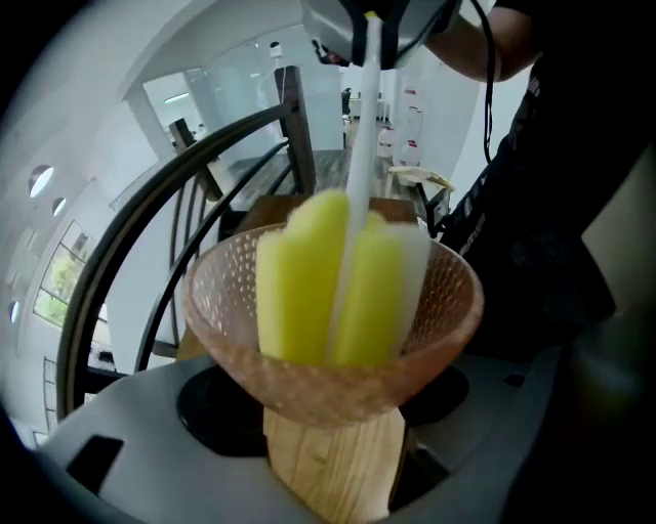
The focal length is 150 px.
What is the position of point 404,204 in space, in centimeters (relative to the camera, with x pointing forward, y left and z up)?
(49.4, -27.4, 21.0)

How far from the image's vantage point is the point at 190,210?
58.34 inches

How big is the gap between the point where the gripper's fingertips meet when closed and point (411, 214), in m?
0.498

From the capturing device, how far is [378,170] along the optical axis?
7.250 ft

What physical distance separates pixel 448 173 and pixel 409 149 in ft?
3.085

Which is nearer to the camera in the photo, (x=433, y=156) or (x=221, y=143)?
(x=221, y=143)

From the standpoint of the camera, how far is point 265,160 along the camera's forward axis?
72.1 centimetres

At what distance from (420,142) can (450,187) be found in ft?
5.280

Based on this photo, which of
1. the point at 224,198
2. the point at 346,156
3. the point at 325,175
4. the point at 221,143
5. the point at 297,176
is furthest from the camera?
the point at 346,156

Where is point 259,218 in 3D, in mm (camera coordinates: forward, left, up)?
(529, 246, 165)

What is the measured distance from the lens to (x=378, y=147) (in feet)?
7.902

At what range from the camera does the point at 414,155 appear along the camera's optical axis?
5.434 feet

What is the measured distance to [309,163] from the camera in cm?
124.2

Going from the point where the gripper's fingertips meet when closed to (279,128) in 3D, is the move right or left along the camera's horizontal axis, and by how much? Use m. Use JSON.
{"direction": "left", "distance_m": 0.324}

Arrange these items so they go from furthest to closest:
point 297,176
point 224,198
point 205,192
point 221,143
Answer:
point 205,192, point 297,176, point 224,198, point 221,143

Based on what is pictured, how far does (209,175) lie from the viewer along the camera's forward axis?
1.583m

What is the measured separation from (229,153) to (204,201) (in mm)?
2380

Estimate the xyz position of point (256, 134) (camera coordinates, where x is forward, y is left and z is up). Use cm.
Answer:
(272.0, 158.9, 293.1)

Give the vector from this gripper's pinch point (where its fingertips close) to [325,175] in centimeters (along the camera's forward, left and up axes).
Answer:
(208.3, 3.1, 141.4)

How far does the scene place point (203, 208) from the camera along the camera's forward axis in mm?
1690

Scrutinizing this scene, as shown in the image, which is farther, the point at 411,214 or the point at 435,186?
the point at 435,186

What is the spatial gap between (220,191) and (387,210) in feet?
7.730

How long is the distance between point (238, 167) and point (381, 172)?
9.989 feet

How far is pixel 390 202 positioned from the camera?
503 millimetres

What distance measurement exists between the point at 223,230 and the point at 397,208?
2.329 m

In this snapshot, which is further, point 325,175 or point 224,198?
point 325,175
